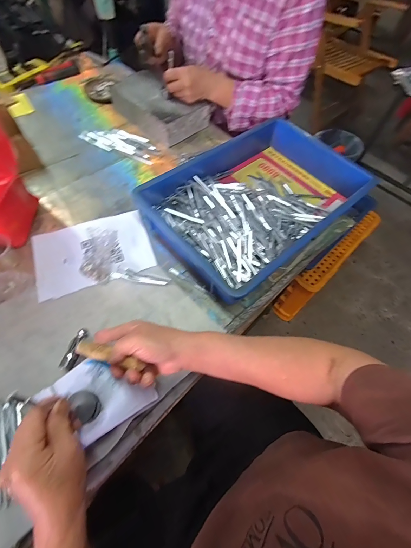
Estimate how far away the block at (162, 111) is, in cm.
70.0
